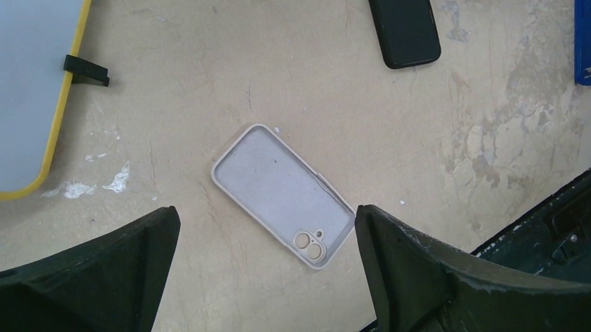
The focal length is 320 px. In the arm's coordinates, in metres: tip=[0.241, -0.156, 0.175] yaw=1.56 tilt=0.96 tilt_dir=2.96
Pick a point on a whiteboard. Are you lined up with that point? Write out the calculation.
Whiteboard: at (28, 16)
Where the gripper would land if it went straight down: (234, 202)
Offset right in the picture: about -0.158 m
Offset up in the picture: about 0.134 m
Picture right, in the arm's axes = (cos(yaw), sin(yaw)) = (cos(1.56), sin(1.56)) = (0.011, 1.000)
Picture up, in the arm's axes = (-sin(yaw), cos(yaw)) = (-1.000, 0.011)
Move = offset right * picture right + offset up * picture up = -0.158 * (0.011, 1.000) + 0.134 * (-1.000, 0.011) = (-0.136, -0.157) m
Goal = tip + move = (0.241, -0.156) + (-0.136, -0.157) = (0.105, -0.313) m
Distance to move = sqrt((-0.136)^2 + (-0.157)^2) = 0.208 m
Lined up (within 0.02 m)? 0.208 >= 0.02, so no
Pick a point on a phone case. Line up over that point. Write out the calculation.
Phone case: at (283, 193)
Where the gripper would land if it went straight down: (234, 202)
Offset right in the picture: about 0.049 m
Offset up in the picture: about 0.010 m
Picture right, in the arm's axes = (cos(yaw), sin(yaw)) = (cos(1.56), sin(1.56)) = (0.011, 1.000)
Picture up, in the arm's axes = (-sin(yaw), cos(yaw)) = (-1.000, 0.011)
Move = offset right * picture right + offset up * picture up = 0.049 * (0.011, 1.000) + 0.010 * (-1.000, 0.011) = (-0.009, 0.049) m
Goal = tip + move = (0.241, -0.156) + (-0.009, 0.049) = (0.232, -0.107) m
Distance to move = sqrt((-0.009)^2 + 0.049^2) = 0.050 m
Lined up to begin with (within 0.02 m)? 0.050 >= 0.02, so no
